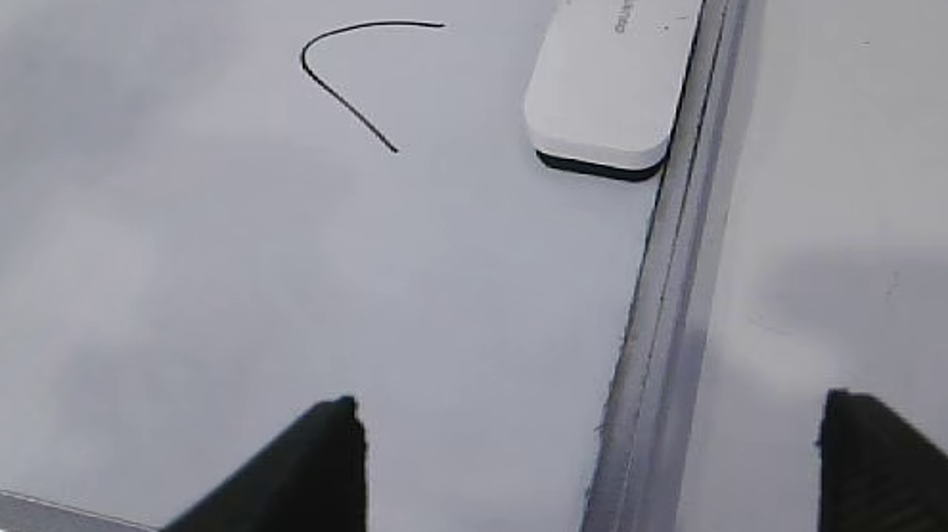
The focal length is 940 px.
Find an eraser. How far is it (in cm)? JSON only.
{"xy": [621, 54], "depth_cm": 43.0}
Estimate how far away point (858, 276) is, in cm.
39.1
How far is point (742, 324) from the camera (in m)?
0.375
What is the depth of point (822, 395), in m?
0.358
